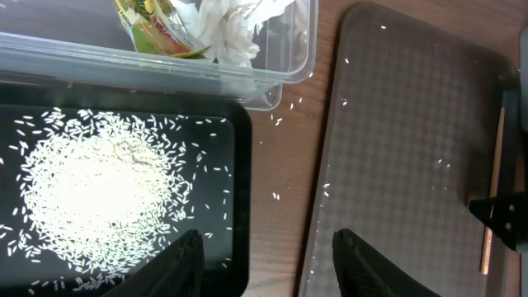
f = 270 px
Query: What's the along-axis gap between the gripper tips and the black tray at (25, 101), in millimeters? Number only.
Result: 157
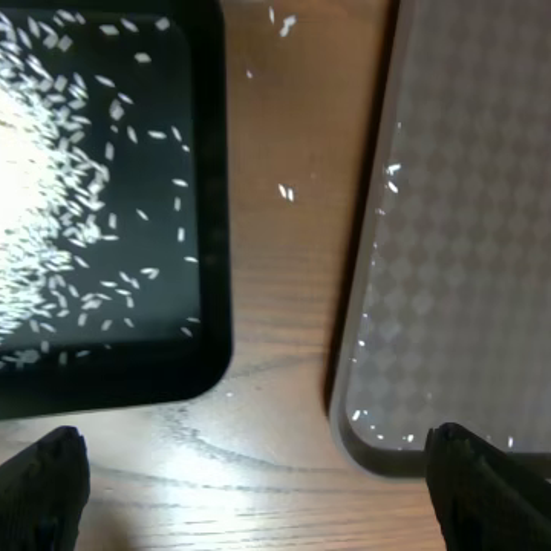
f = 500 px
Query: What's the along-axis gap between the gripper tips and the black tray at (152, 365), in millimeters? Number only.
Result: 141
